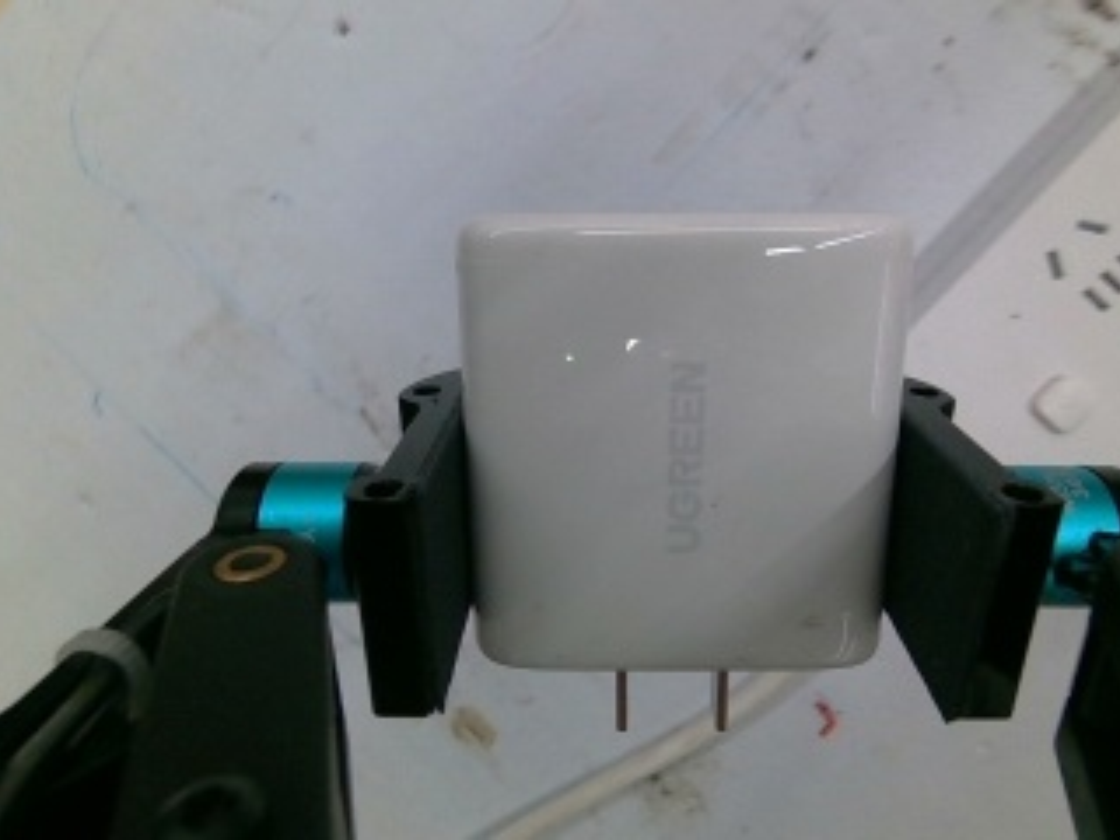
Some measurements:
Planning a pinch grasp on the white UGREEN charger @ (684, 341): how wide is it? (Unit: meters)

0.049 meters wide.

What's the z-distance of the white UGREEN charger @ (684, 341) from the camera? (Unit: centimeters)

8.5 centimeters, roughly.

